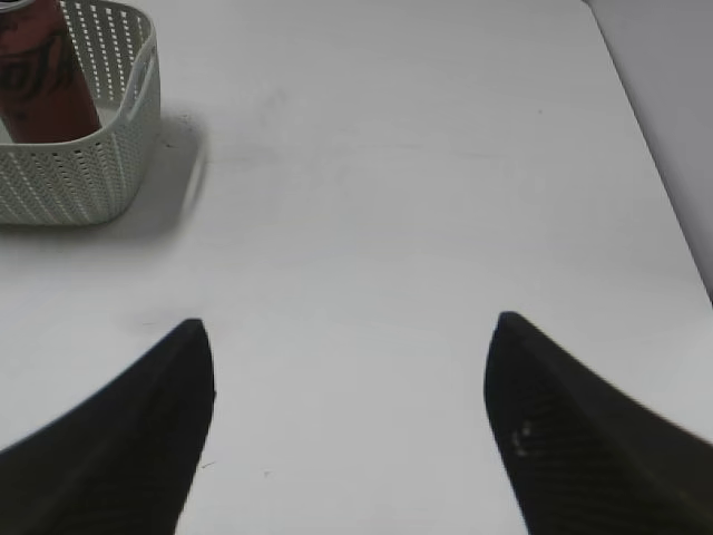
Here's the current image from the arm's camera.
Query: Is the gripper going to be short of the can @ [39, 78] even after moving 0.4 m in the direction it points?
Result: No.
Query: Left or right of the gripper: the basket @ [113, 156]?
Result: left
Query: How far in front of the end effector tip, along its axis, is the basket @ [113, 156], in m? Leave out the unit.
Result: 0.226
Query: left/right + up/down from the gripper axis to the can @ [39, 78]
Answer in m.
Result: left by 0.177; up by 0.030
